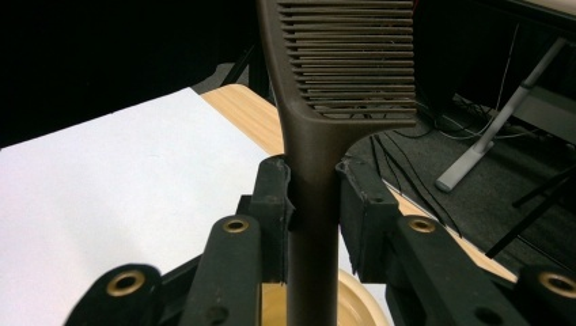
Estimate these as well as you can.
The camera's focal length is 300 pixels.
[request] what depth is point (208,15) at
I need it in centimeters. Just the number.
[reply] 95.8
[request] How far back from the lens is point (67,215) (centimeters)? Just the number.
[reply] 29.2
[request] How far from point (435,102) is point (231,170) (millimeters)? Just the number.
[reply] 1461
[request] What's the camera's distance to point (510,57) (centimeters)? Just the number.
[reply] 135.1
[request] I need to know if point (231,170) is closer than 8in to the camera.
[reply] No.
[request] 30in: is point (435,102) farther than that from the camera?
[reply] Yes.
